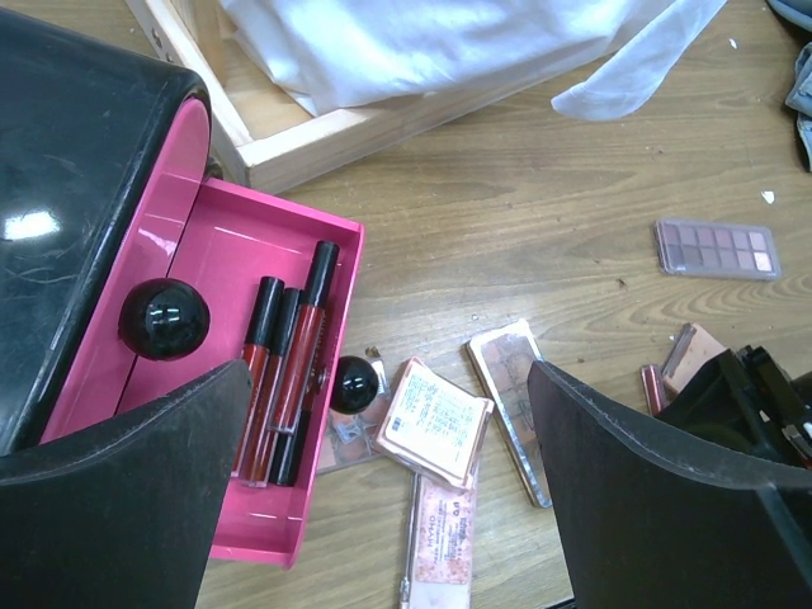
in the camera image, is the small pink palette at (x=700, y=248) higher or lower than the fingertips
In the camera image, the small pink palette at (x=700, y=248) appears higher than the fingertips.
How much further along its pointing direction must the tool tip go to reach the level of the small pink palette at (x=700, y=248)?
Approximately 25.6 centimeters.
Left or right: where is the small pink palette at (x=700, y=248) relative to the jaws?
My answer: right.
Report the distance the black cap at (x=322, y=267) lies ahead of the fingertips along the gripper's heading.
10.7 centimeters more.
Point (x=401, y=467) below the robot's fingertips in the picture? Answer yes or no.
Yes.
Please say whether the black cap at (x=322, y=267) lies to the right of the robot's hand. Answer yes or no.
no
